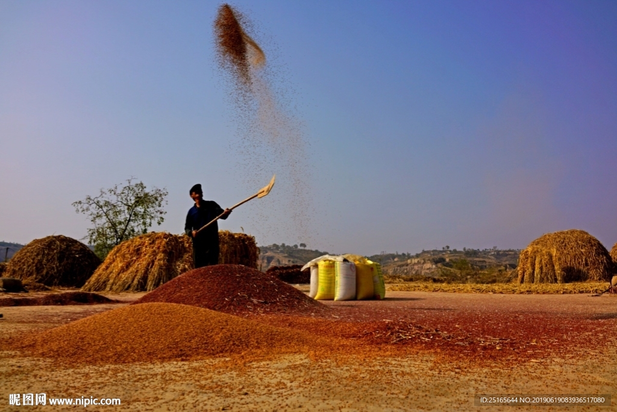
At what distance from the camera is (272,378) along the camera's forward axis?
3.46m

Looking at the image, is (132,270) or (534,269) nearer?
(132,270)

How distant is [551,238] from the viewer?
846 inches

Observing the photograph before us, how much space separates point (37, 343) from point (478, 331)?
14.8ft

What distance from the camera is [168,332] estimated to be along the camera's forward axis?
4.75 metres

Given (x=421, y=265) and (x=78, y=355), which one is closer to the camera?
(x=78, y=355)

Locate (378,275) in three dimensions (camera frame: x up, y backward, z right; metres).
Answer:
(-1.69, -12.47, 1.69)

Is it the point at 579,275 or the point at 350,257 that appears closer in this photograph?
the point at 350,257

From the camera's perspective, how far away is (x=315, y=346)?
4551 mm

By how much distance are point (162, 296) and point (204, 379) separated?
180 inches

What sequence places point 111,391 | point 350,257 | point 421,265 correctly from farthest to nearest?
point 421,265 → point 350,257 → point 111,391

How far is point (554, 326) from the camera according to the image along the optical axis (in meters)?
6.29

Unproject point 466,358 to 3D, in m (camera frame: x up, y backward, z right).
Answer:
(-1.24, -4.18, 1.28)

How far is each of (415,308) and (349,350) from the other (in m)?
5.41

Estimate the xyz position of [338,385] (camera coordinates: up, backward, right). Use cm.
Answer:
(-114, -325, 19)

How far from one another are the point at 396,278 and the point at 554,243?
7216 millimetres

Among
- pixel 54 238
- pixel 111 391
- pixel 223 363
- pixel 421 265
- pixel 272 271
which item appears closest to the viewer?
pixel 111 391

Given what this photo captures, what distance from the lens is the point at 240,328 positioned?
193 inches

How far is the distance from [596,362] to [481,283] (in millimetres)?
19497

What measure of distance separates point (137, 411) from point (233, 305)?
4521 millimetres

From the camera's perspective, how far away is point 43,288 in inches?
542

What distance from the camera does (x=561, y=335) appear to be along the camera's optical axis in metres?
5.47

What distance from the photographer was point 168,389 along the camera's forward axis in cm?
320
